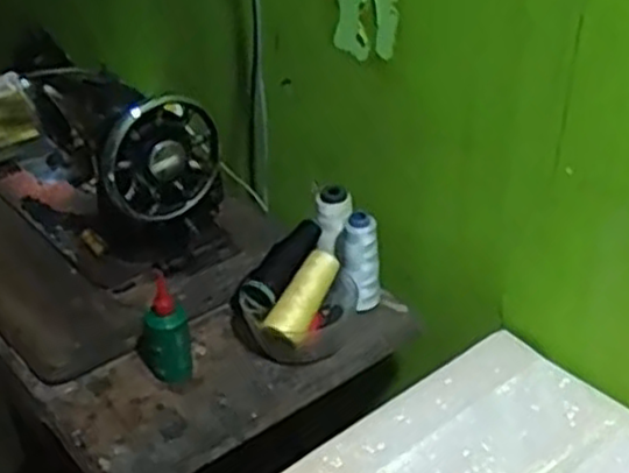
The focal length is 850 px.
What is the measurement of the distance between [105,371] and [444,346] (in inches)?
14.59

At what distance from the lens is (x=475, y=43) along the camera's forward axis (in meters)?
0.791

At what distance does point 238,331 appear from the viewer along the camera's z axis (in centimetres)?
93.4

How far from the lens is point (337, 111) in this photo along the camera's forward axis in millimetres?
1032

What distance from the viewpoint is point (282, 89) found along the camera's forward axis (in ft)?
3.502

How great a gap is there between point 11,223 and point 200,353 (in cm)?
34.3

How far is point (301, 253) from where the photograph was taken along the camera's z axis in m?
0.910

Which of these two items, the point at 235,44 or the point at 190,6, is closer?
the point at 235,44

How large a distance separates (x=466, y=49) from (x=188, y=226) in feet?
1.193

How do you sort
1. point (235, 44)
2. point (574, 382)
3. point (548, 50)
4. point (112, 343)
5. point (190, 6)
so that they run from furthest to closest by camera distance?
point (190, 6) → point (235, 44) → point (112, 343) → point (574, 382) → point (548, 50)

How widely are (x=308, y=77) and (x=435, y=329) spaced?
34.4 centimetres

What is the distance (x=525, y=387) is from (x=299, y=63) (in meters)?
0.474

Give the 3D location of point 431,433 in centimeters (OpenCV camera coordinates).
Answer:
(10.8, 18.2, 77.4)

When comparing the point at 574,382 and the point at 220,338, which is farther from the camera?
the point at 220,338

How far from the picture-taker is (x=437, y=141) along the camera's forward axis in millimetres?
895

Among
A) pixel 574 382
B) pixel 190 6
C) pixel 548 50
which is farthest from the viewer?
pixel 190 6

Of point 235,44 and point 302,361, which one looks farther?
point 235,44

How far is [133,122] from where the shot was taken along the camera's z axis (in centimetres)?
85.1

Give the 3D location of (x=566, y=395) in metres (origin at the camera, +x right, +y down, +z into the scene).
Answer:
(0.243, 0.153, 0.812)

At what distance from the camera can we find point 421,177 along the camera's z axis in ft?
3.052

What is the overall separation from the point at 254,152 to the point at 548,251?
0.456m

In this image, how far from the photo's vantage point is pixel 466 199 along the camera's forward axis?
0.884 meters

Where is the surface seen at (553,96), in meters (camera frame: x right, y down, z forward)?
(0.205, -0.120, 0.741)
